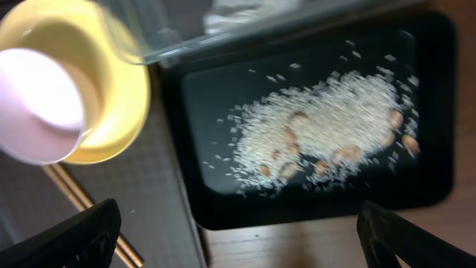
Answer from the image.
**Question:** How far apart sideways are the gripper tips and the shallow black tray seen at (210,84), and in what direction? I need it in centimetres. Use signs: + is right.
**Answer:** -3.0

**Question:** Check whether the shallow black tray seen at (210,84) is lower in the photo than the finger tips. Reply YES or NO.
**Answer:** NO

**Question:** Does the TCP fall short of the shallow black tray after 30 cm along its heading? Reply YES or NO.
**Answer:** NO

